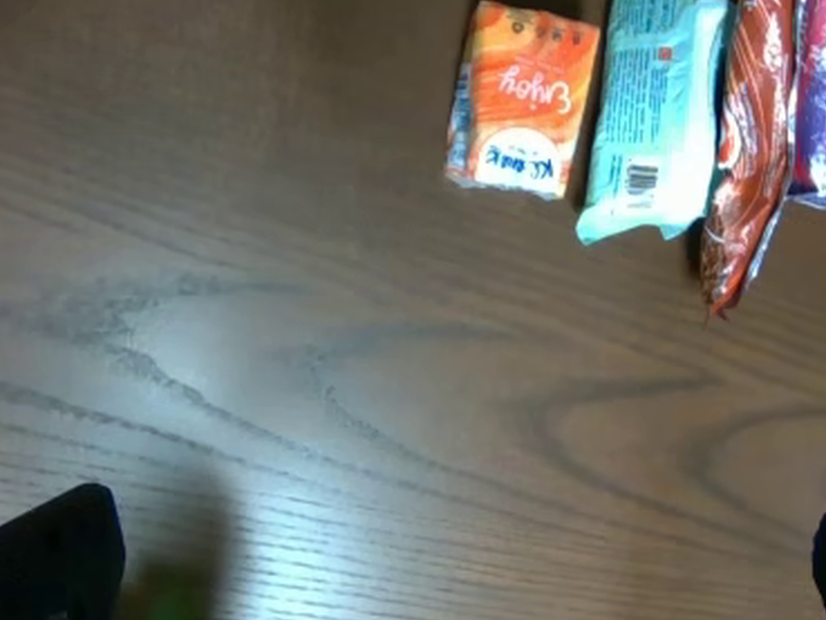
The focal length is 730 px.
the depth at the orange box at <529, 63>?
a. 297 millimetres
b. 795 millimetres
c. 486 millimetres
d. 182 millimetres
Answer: a
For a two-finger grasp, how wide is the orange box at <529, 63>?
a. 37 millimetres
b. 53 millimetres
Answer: b
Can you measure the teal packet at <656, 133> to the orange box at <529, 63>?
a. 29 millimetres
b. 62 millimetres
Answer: b
